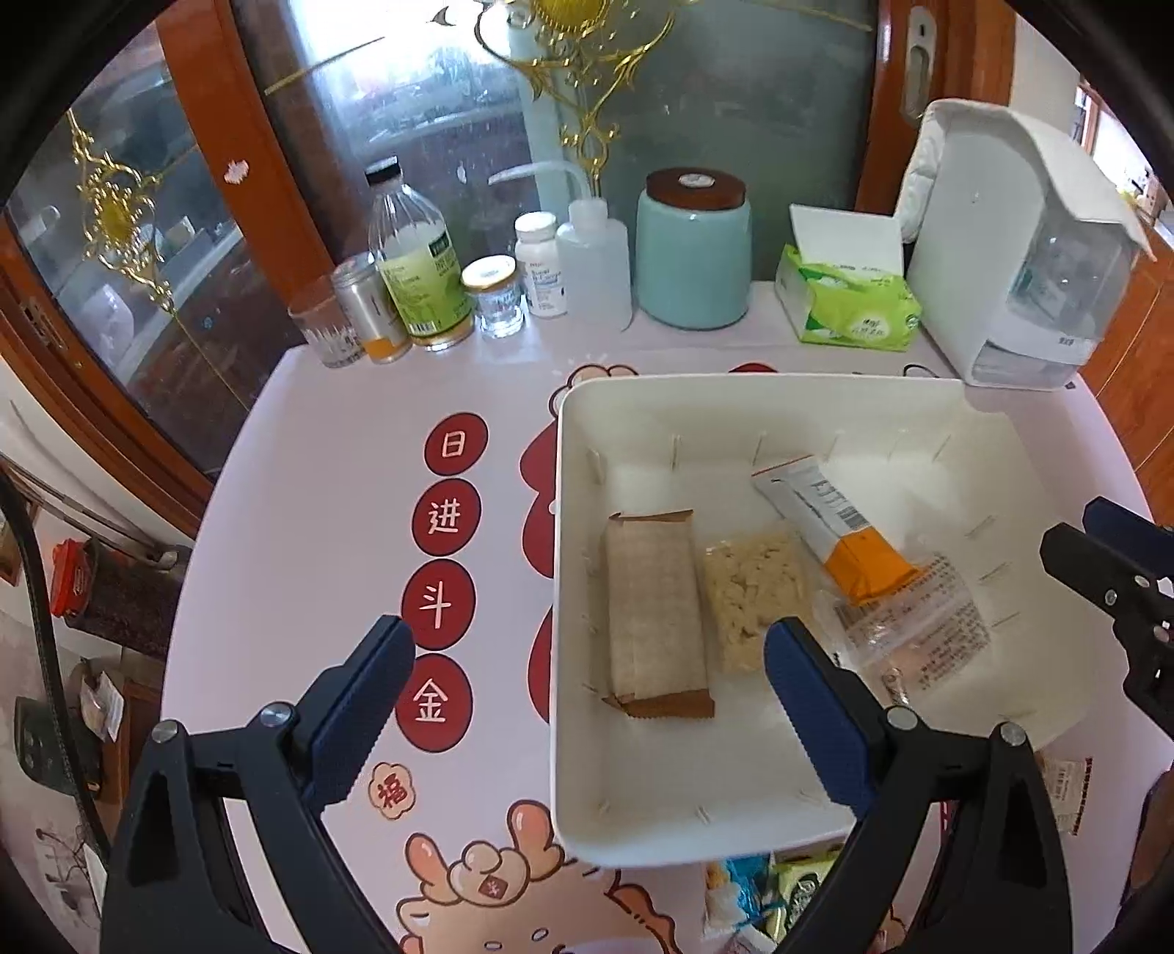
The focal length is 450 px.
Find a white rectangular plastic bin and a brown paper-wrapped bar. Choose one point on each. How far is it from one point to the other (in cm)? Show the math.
White rectangular plastic bin: pixel (580, 749), depth ≈ 17.7 cm
Brown paper-wrapped bar: pixel (654, 613), depth ≈ 25.2 cm
Difference in the image plane ≈ 6.1 cm
Depth difference = 25.2 − 17.7 = 7.5 cm
Total distance = √(difference in the image plane² + depth difference²) = √(6.1² + 7.5²) = 9.7 cm
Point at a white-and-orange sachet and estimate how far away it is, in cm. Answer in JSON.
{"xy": [837, 529], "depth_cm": 23.9}
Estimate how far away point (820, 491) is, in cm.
26.7
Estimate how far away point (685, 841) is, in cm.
14.6
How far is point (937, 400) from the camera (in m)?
0.244
